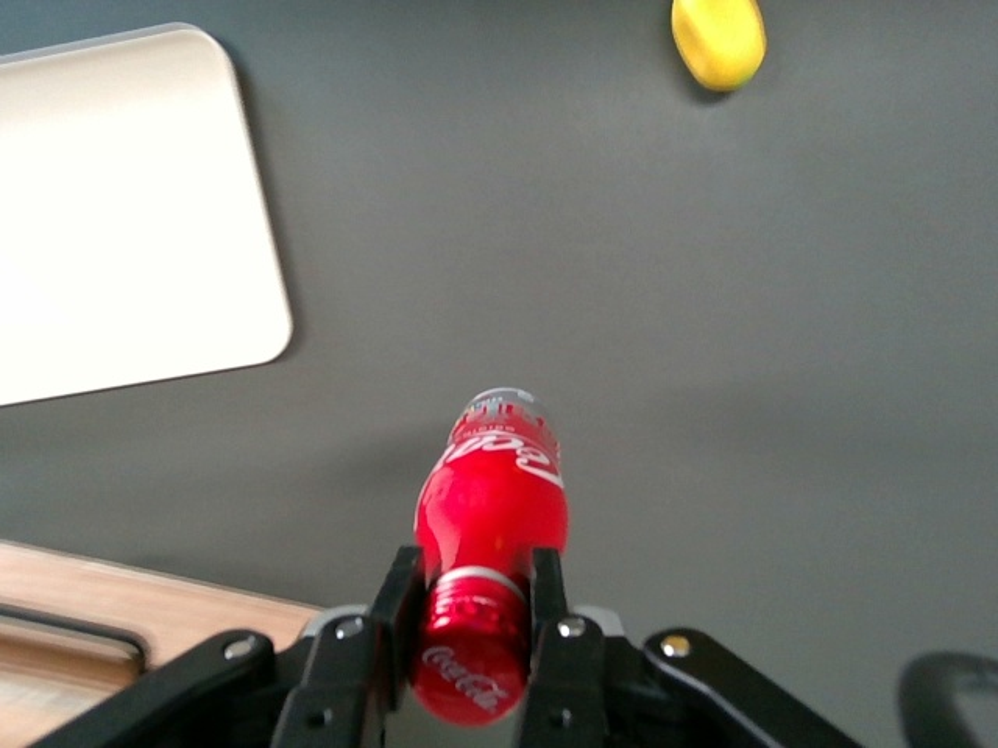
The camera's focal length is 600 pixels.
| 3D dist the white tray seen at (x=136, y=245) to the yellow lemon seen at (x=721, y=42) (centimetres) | 48.8 |
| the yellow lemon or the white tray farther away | white tray |
